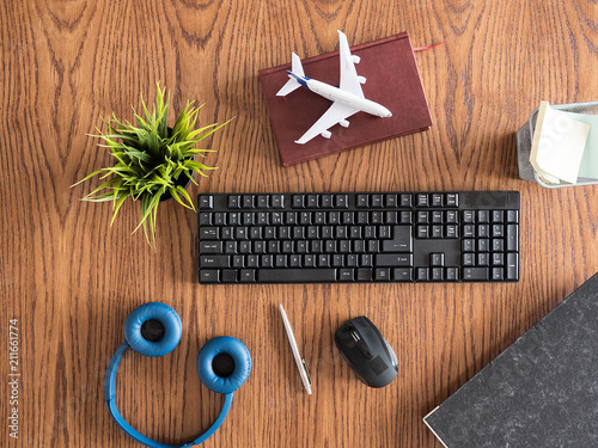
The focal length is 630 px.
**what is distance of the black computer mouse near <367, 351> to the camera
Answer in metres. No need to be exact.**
0.83

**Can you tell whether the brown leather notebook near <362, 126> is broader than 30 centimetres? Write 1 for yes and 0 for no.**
0

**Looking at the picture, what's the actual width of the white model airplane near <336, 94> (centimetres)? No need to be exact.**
15

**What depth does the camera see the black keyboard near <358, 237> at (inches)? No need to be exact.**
34

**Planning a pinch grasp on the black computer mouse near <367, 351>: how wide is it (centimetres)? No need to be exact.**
6

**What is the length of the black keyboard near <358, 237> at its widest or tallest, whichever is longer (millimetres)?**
439

